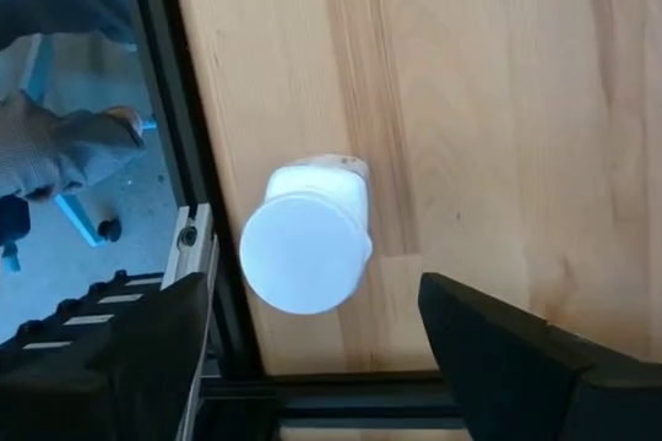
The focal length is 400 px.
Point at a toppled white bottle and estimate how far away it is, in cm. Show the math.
Location: (305, 244)
Endpoints: (242, 238), (367, 232)
Apparent size = sqrt((367 - 242)^2 + (238 - 232)^2) = 125 px
Physical size ≈ 3.8 cm
Depth = focal length * physical size / apparent size = 400 * 3.8 / 125 = 12.2 cm
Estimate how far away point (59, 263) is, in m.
1.265
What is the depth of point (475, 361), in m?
0.080
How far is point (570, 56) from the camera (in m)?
0.162
